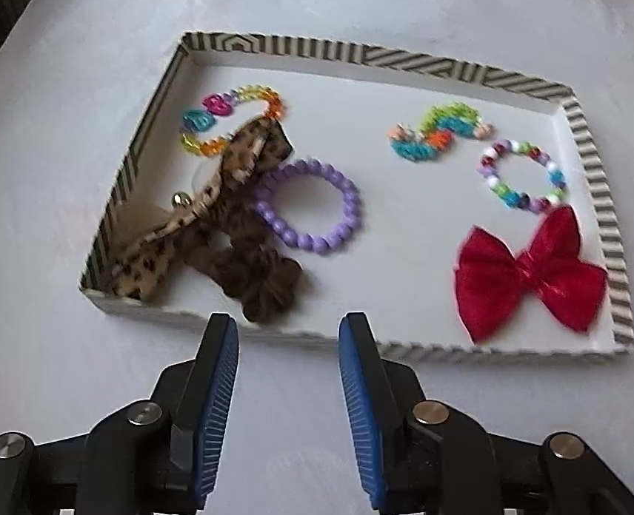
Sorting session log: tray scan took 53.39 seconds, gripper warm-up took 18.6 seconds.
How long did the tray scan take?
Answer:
The tray scan took 53.39 seconds.
For this image, is the camera closer to point (65, 42) or not, when compared with the striped-rim tray at (595, 187)? True or false?
Answer:
false
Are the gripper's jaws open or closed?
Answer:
Open, holding nothing
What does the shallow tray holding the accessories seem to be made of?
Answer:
It seems to be made of cardboard.
distance from camera to the red bow at (529, 278)?
Answer:
around 26.3 centimetres
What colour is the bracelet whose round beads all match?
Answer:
That bracelet is purple.
